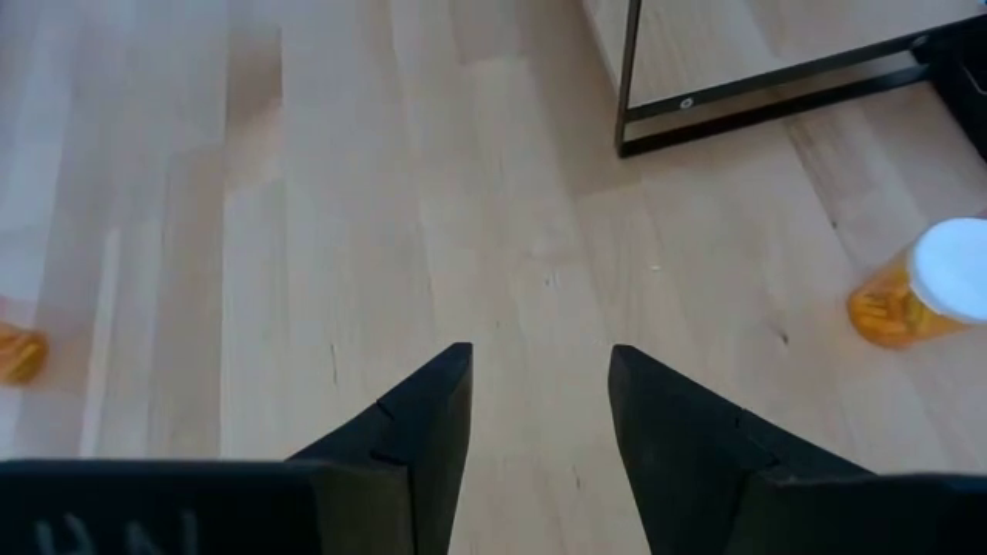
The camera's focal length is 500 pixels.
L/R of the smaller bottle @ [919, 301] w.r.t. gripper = right
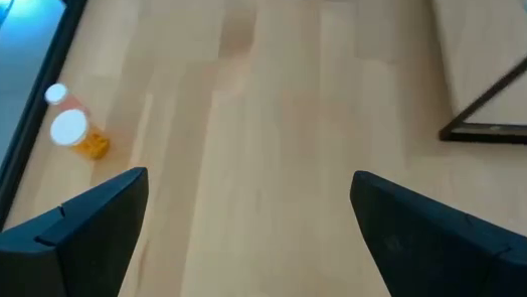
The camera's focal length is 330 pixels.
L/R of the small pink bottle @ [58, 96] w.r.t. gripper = left
